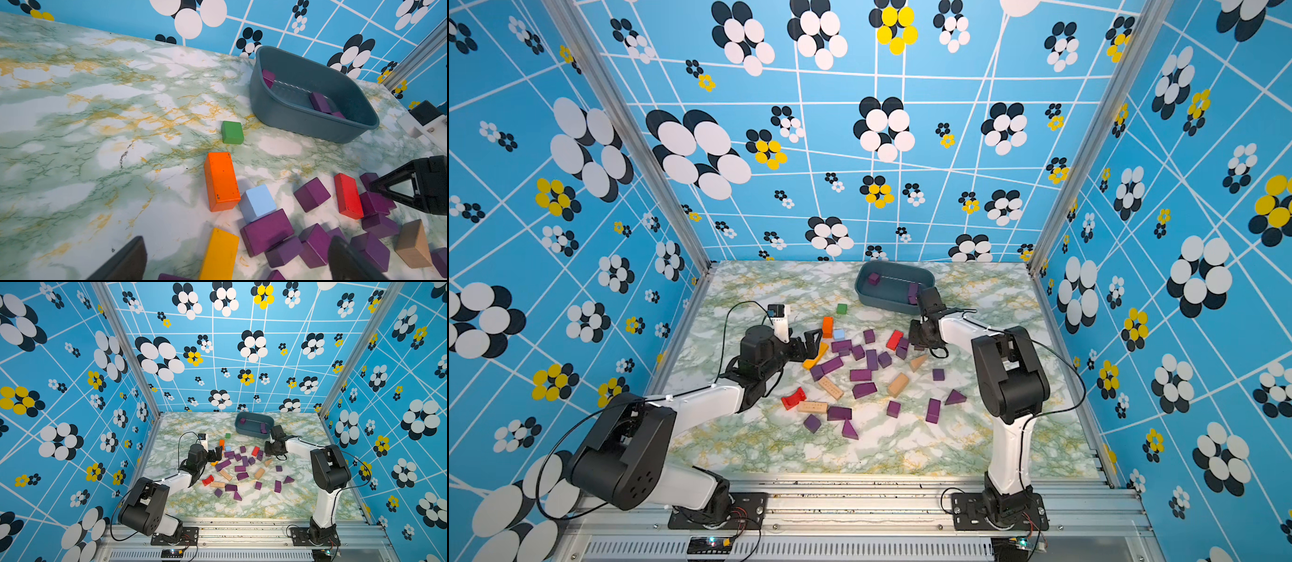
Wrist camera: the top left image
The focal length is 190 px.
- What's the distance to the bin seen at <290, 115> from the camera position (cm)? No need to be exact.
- 30 cm
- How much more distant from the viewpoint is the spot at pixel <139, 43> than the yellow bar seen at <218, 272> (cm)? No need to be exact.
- 19 cm
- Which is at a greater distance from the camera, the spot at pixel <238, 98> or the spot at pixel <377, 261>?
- The spot at pixel <238, 98>
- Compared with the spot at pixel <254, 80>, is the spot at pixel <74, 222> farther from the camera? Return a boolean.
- False
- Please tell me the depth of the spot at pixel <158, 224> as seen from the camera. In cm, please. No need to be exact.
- 20 cm
